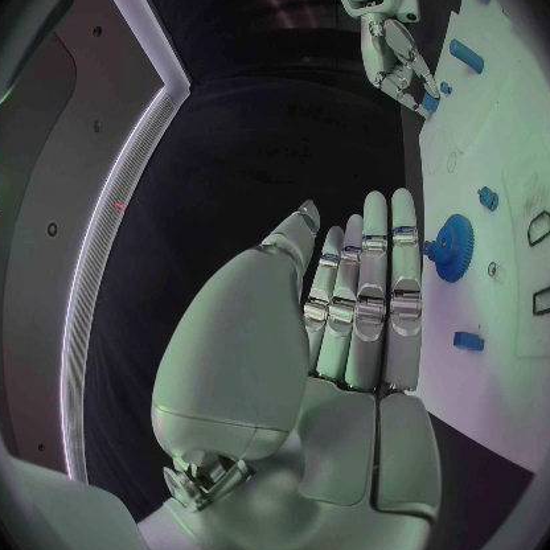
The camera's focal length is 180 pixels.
I want to know how far the spot at 431,354 is from the camera. (Unit: cm) A rough figure will do. Reply in plain English.
Its depth is about 16 cm.
depth from camera for the spot at 201,173
(Unit: cm) A rough figure will do. Reply in plain English.
I'd estimate 91 cm.
What is the depth value of the spot at 188,245, in cm? A rough figure will do. Reply in plain English.
I'd say 80 cm.
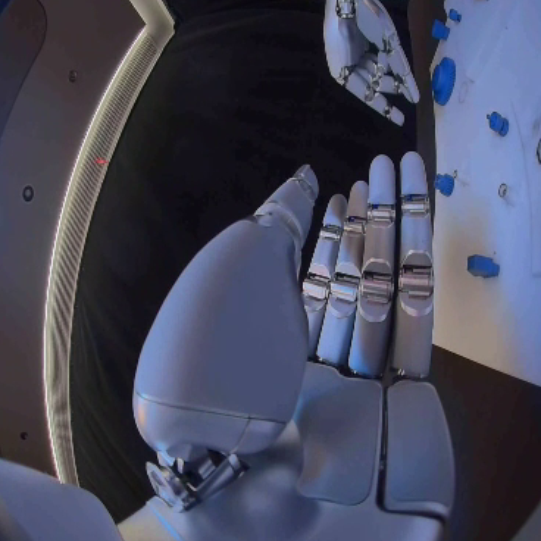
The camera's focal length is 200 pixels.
I want to know how far the spot at 112,322 is from the camera. (Unit: cm) A rough figure will do. Reply in plain English.
Its depth is about 83 cm.
depth from camera for the spot at 130,427
(Unit: cm) A rough figure will do. Reply in plain English.
I'd estimate 72 cm.
What is the depth value of the spot at 216,84, in cm? A rough figure will do. Reply in plain English.
I'd say 84 cm.
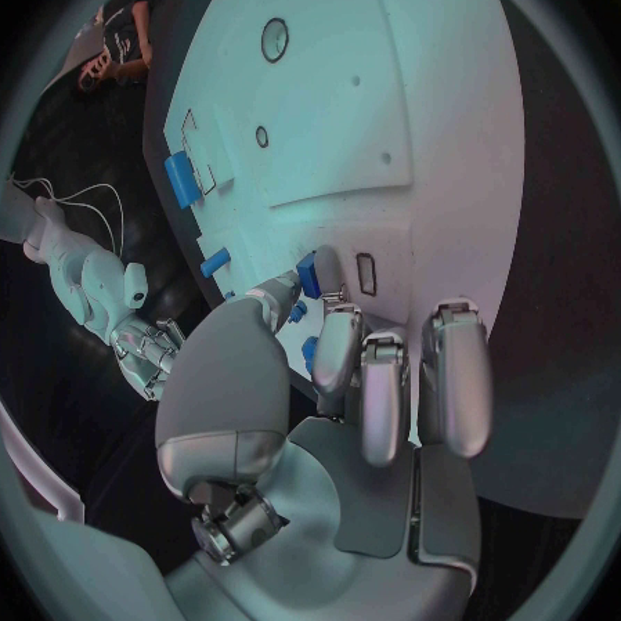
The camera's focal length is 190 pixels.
I want to know how far the spot at 296,252 is from the camera. (Unit: cm) A rough figure will do. Reply in plain English.
Its depth is about 15 cm.
depth from camera for the spot at 239,144
(Unit: cm) A rough figure will do. Reply in plain English.
I'd estimate 13 cm.
What is the depth value of the spot at 364,219, in cm? A rough figure will do. Reply in plain English.
I'd say 10 cm.
